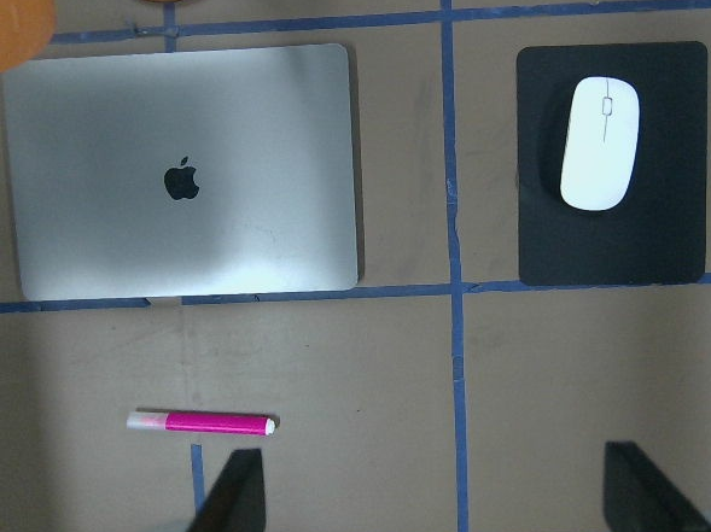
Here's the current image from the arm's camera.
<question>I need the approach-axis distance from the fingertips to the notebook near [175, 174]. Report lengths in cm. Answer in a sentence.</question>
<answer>The forward offset of the notebook near [175, 174] from the gripper's fingertips along the gripper's pointing direction is 34.3 cm.</answer>
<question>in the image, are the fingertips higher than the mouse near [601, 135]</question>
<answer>No.</answer>
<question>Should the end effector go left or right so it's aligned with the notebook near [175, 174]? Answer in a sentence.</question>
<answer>For alignment with the notebook near [175, 174], the direction of travel is left.</answer>
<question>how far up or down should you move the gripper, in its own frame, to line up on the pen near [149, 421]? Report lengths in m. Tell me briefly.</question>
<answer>Shift 0.127 m down.</answer>
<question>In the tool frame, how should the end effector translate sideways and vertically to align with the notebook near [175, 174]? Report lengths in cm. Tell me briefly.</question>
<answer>Move 20.1 cm left and 9.9 cm up.</answer>
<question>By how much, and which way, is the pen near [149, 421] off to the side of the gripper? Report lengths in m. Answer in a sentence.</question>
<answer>In the left-right direction, the pen near [149, 421] is displaced from the claw by 0.234 m left.</answer>
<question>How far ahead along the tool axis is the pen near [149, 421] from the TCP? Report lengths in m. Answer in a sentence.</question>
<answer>Along the tool axis, the pen near [149, 421] sits beyond the tool tip by 0.343 m.</answer>
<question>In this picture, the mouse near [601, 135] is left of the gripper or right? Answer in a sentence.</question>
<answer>Relative to the end effector, the mouse near [601, 135] falls on the right.</answer>
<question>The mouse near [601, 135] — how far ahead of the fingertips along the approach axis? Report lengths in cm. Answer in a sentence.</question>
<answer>The forward offset of the mouse near [601, 135] from the gripper's fingertips along the gripper's pointing direction is 31.6 cm.</answer>
